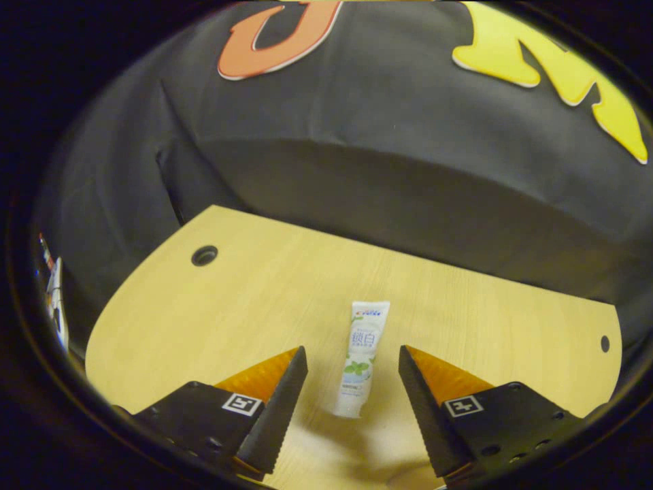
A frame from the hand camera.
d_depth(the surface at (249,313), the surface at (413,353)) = 159 millimetres.
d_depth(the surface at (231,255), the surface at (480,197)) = 152 millimetres.
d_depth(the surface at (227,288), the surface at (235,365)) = 98 millimetres.
